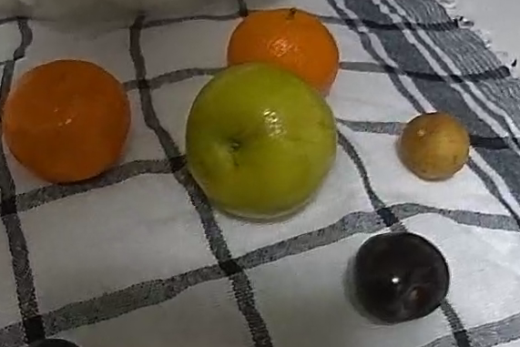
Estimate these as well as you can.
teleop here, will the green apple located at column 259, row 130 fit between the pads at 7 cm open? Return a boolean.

true

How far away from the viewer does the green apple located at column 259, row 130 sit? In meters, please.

Approximately 0.156 m.

